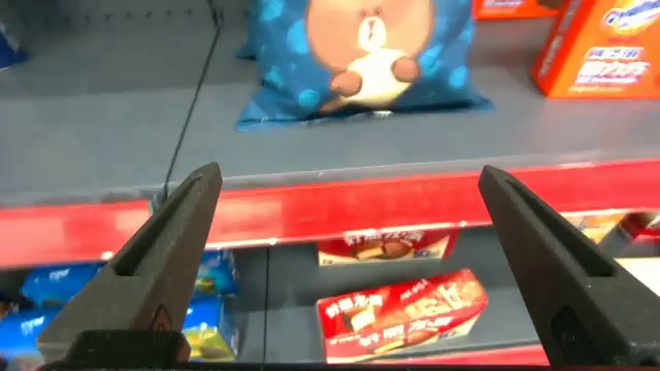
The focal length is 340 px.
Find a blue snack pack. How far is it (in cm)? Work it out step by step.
Pixel: (358, 56)
Edge pixels: (259, 64), (469, 44)
Size in the image = √((469 − 259)² + (64 − 44)²) = 211 px
Physical size ≈ 15.5 cm
Depth = focal length × physical size ÷ size in the image = 340 × 15.5 ÷ 211 = 25.0 cm
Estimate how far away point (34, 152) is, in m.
0.26
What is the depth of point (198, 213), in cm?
10.1
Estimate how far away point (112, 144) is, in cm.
26.7
